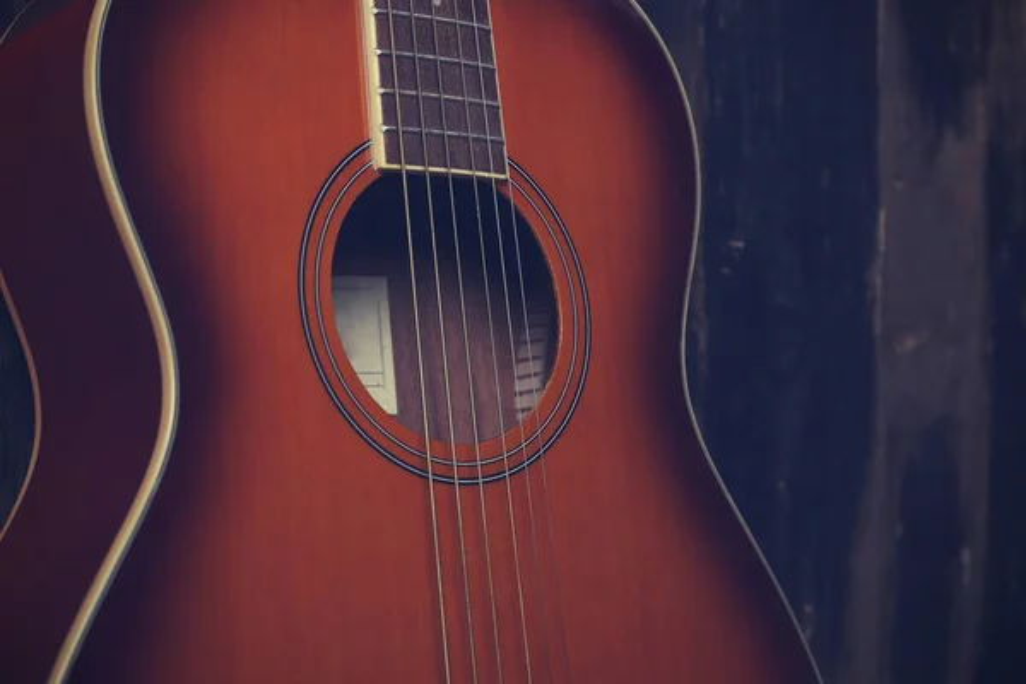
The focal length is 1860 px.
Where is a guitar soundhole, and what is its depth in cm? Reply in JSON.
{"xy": [445, 305], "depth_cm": 71.8}
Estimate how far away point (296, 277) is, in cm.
62.6
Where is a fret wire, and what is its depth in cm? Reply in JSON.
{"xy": [442, 132], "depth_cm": 67.5}
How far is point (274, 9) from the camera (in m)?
0.643
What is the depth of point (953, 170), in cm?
93.4
